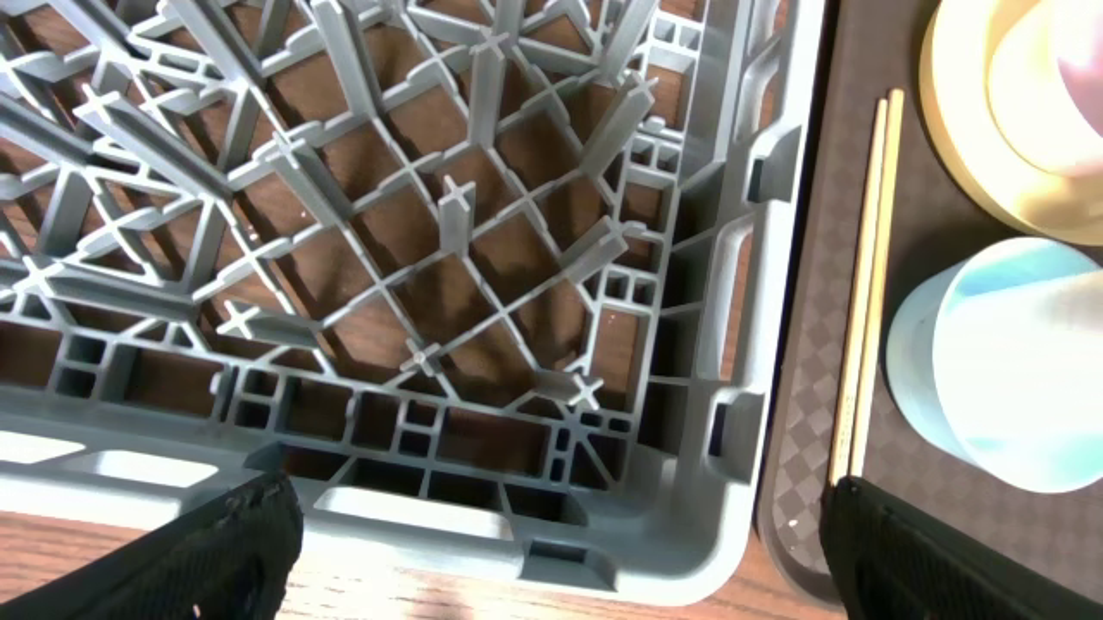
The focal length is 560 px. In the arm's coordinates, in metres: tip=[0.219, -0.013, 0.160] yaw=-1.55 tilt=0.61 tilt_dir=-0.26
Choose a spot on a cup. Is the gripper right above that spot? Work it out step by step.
Cup: pixel (993, 352)
Going straight down, the gripper lands at: (484, 428)
Gap right in the picture ≈ 0.214 m
Gap up in the picture ≈ 0.037 m
Picture right, in the arm's axes = (cos(yaw), sin(yaw)) = (cos(-1.55), sin(-1.55)) = (0.021, -1.000)
Picture up, in the arm's axes = (-sin(yaw), cos(yaw)) = (1.000, 0.021)
Move = gap right * picture right + gap up * picture up = 0.214 * (0.021, -1.000) + 0.037 * (1.000, 0.021) = (0.041, -0.213) m
Goal = tip + move = (0.219, -0.013) + (0.041, -0.213) = (0.260, -0.226) m
Distance to move = sqrt(0.041^2 + (-0.213)^2) = 0.217 m
Lined up (within 0.02 m)? 0.217 >= 0.02, so no
